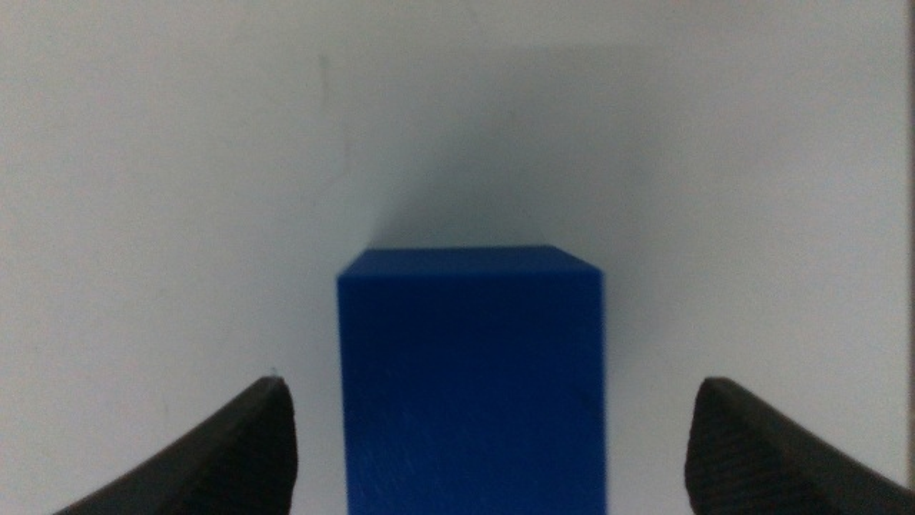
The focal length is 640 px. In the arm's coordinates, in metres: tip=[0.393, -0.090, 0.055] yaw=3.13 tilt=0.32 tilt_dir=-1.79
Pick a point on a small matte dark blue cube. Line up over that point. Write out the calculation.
Small matte dark blue cube: pixel (472, 379)
Where the gripper would land: (487, 435)
Error right in the image: about -0.003 m
Error up in the image: about 0.011 m
Image right, in the arm's axes = (cos(yaw), sin(yaw)) = (cos(3.13), sin(3.13)) = (-1.000, 0.012)
Image up, in the arm's axes = (-sin(yaw), cos(yaw)) = (-0.012, -1.000)
Move = error right * image right + error up * image up = -0.003 * (-1.000, 0.012) + 0.011 * (-0.012, -1.000) = (0.003, -0.011) m
Target = tip + move = (0.393, -0.090) + (0.003, -0.011) = (0.396, -0.101) m
Distance to move = sqrt(0.003^2 + (-0.011)^2) = 0.011 m
Already lined up (within 0.02 m)? 0.011 < 0.02, so yes
